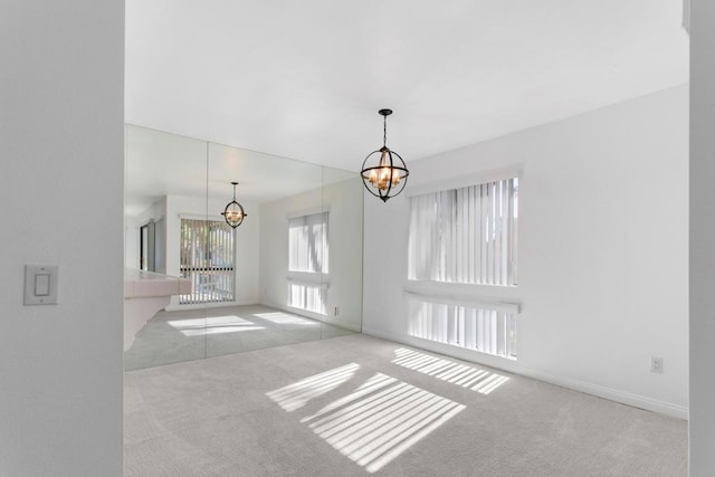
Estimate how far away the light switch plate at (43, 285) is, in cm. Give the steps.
Opposite edges: (40, 265), (40, 305)
Physical size ≈ 10.8 cm
Apparent size = 305 - 265 = 40 px
Focal length ≈ 370 px
Distance from the camera = focal length · physical size / apparent size = 370 · 10.8 / 40 = 99.9 cm
